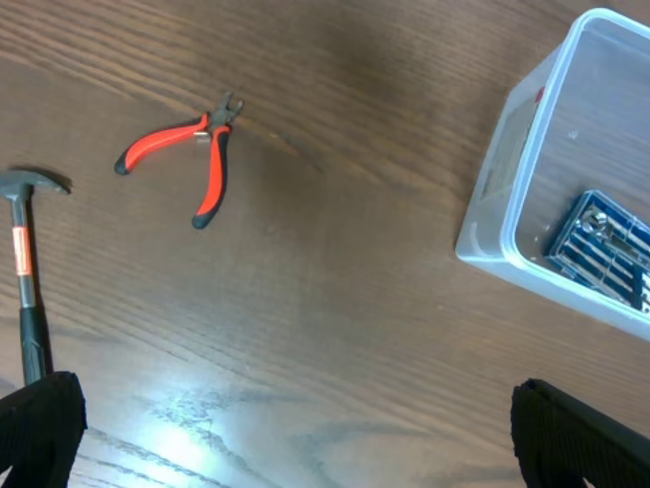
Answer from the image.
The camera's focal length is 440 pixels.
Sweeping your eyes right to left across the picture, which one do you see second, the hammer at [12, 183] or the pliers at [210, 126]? the hammer
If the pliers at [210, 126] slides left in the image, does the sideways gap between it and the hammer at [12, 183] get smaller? yes
